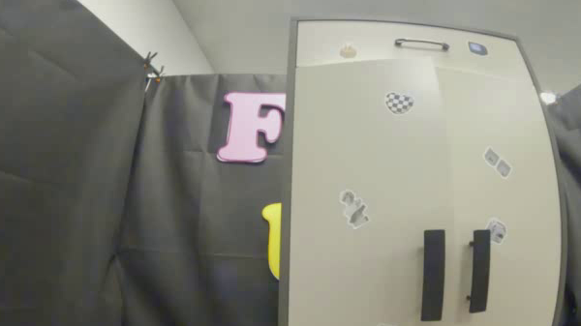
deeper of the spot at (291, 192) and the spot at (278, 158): spot at (278, 158)
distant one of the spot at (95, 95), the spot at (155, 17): spot at (155, 17)
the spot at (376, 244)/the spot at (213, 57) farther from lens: spot at (213, 57)
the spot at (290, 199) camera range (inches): 20
